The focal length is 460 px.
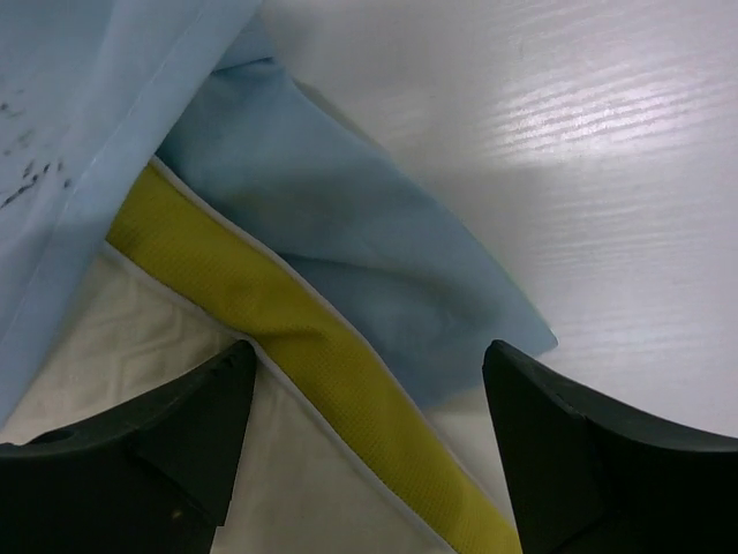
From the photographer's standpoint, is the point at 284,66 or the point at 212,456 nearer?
the point at 212,456

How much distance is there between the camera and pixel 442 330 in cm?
16.8

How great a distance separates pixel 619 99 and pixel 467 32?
5.4cm

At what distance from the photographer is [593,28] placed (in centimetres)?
13.8

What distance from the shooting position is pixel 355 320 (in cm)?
16.5

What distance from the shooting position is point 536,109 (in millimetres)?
148

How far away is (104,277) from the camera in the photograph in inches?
5.52

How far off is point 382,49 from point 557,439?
127 mm

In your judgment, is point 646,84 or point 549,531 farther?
point 646,84

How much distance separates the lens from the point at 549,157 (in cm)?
15.2

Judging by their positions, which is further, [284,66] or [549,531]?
[284,66]

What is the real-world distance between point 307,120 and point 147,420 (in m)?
0.103

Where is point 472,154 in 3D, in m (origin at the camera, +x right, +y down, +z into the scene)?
(0.034, -0.044, 0.155)

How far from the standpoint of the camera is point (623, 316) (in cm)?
16.8

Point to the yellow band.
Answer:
(336, 358)

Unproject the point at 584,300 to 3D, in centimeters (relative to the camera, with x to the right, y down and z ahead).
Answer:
(7.9, 0.8, 16.7)

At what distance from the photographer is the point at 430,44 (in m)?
0.145

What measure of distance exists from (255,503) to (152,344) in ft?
0.204
